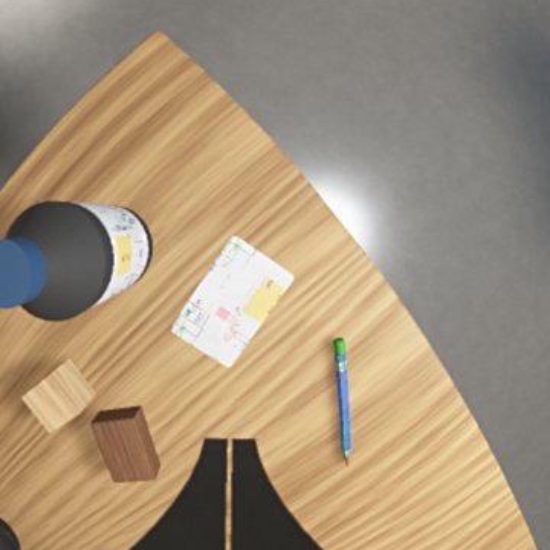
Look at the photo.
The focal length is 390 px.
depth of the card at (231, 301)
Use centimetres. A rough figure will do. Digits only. 28
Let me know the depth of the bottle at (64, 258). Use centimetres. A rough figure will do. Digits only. 16
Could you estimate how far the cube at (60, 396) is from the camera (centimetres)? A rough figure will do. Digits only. 25
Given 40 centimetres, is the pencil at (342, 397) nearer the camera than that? Yes.
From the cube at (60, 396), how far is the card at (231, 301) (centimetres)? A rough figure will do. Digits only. 15
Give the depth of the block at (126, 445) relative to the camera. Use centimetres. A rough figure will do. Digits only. 27
